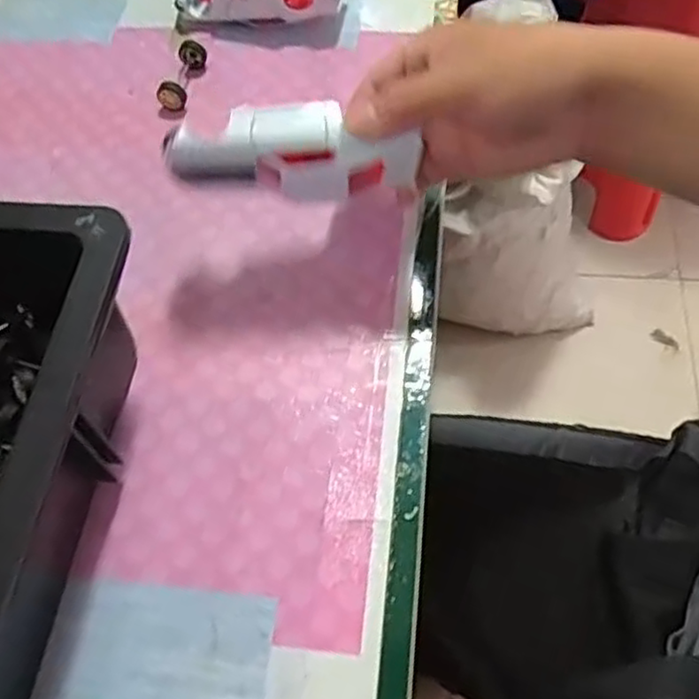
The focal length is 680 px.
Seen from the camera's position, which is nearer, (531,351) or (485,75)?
(485,75)

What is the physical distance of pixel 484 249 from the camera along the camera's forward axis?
0.985 metres

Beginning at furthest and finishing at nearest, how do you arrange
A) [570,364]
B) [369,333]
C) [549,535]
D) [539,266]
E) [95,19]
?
[570,364], [539,266], [95,19], [549,535], [369,333]

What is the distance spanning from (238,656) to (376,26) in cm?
44.2

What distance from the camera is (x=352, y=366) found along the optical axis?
37.4 cm

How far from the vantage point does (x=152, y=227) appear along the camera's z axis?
42.4cm

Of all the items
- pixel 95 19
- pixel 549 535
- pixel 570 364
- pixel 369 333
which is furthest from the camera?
pixel 570 364

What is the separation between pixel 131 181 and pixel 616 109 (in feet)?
0.974

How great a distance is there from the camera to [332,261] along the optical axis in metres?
0.410

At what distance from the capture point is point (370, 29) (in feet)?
1.675

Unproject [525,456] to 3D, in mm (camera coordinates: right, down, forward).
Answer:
(125, 76, 483)

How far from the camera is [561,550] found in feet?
1.446

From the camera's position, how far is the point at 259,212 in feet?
1.396

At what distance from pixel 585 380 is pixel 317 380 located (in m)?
0.879

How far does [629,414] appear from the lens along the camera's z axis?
112.8 cm

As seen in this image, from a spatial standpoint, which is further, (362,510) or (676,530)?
(676,530)

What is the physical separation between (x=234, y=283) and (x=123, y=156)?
0.442 feet

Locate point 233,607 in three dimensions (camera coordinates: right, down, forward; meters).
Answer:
(-0.054, 0.119, 0.314)

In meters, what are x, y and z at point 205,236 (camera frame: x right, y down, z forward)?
(-0.089, -0.070, 0.421)

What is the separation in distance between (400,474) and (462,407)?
79.1 centimetres

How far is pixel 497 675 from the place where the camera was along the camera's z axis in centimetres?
42.8

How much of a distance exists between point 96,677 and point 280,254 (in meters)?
0.243
